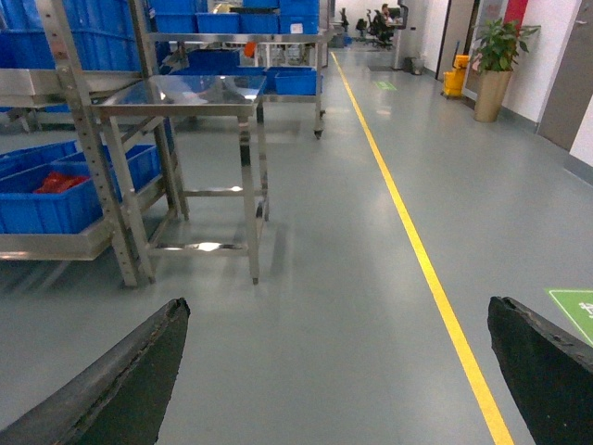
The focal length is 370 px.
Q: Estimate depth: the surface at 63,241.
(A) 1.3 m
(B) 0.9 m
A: (A) 1.3 m
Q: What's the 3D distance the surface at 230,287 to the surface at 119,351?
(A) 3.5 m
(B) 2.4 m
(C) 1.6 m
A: (C) 1.6 m
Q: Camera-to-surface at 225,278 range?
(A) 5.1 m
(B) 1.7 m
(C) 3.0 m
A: (B) 1.7 m
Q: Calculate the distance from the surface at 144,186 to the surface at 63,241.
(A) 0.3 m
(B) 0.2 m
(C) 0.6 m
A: (C) 0.6 m
